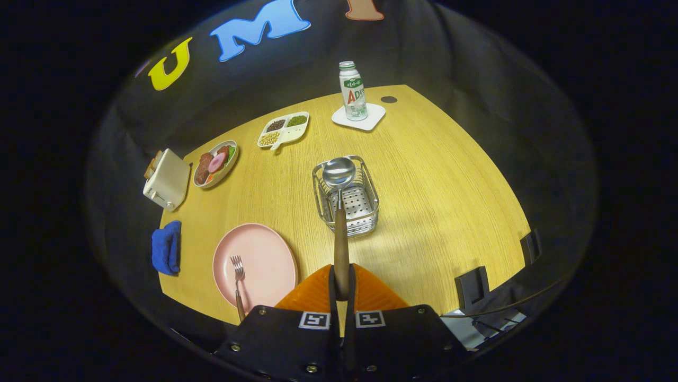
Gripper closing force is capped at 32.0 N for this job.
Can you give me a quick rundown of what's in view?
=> An orange-fingered gripper is holding a spoon by its dark handle over a metal wire basket. Around it are a pink plate with a fork, a plate of food, a divided dish, a toaster, a blue cloth and a bottle. Big colourful letters show on the dark backdrop behind.
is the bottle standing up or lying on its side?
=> It's standing upright.
What distance separates the pink plate at <267, 260> from the camera?
=> about 10 inches
The point at <383, 261> — depth?
=> about 9 inches
How far off is the bottle at <353, 91> from whoever took this picture?
=> about 13 inches
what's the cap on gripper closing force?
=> 32.0 N
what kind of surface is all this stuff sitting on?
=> A light wood-grain tabletop
